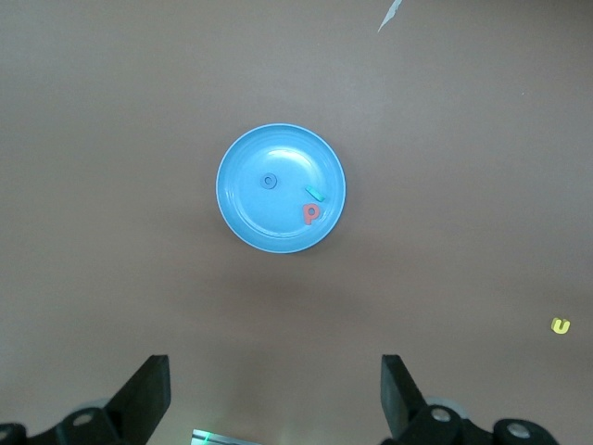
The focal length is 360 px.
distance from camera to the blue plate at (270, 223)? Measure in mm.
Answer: About 576 millimetres
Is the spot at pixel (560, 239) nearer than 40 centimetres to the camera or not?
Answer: No
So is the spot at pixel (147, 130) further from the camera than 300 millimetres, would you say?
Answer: Yes
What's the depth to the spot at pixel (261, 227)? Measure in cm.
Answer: About 57.7 centimetres
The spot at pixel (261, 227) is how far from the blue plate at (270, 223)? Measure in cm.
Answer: About 1.5 centimetres
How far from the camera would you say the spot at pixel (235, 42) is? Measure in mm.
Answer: About 531 millimetres
